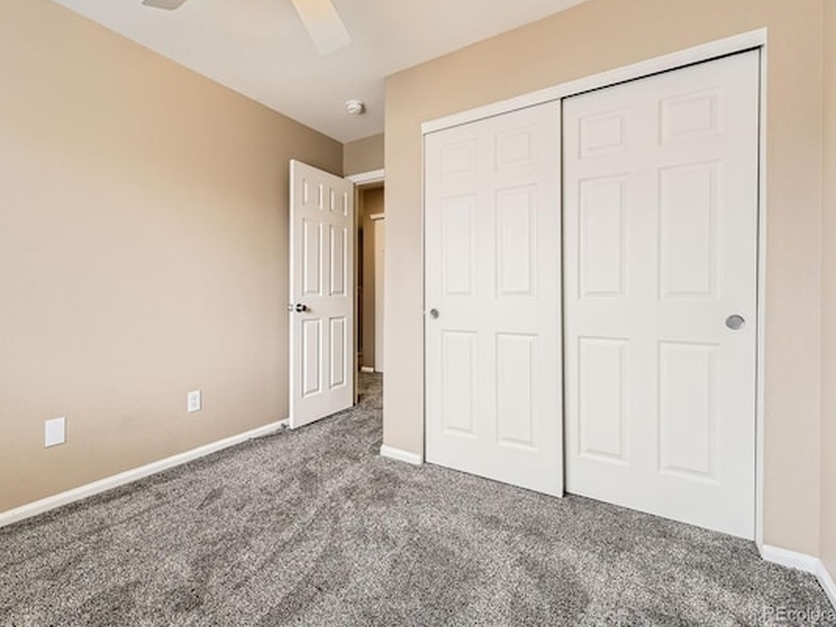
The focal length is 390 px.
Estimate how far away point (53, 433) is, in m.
1.867
